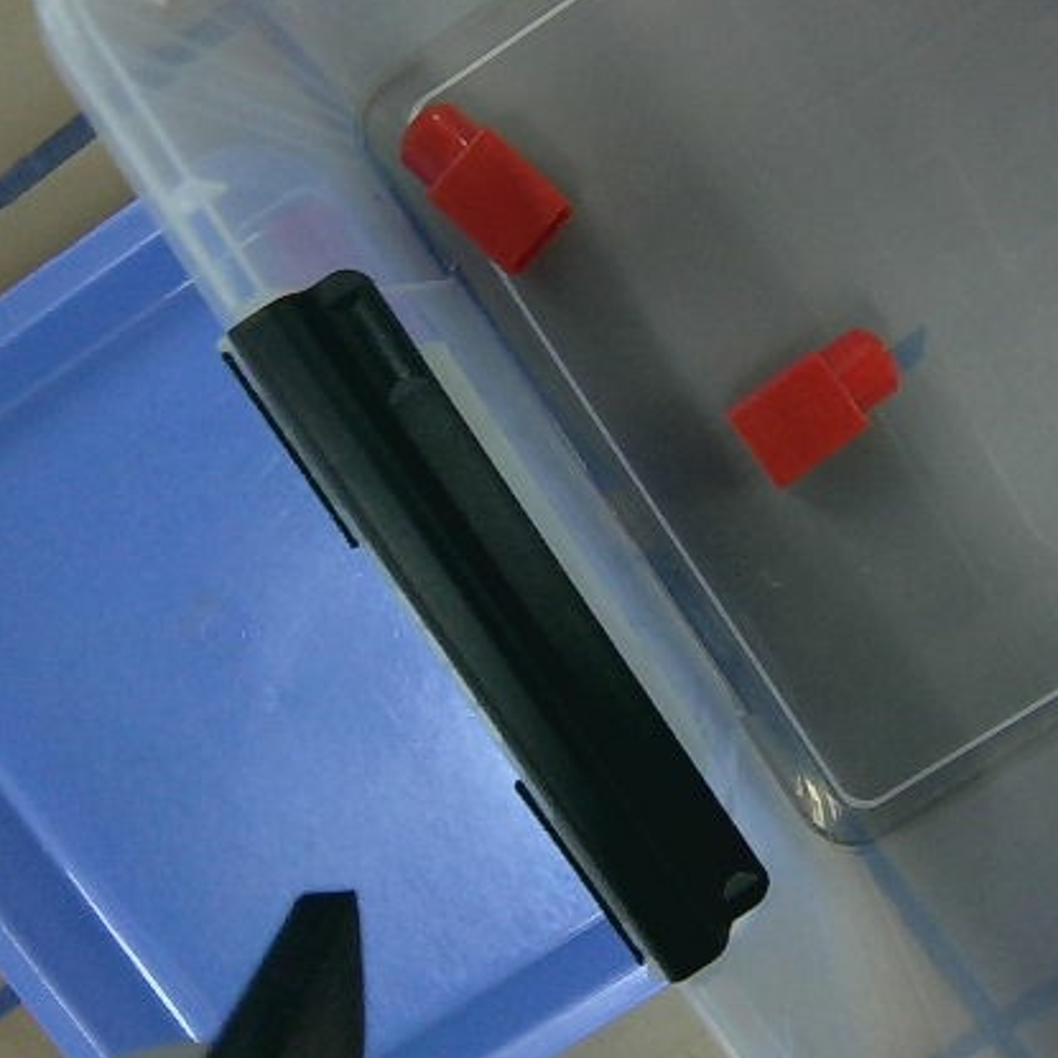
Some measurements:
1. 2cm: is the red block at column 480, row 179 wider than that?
yes
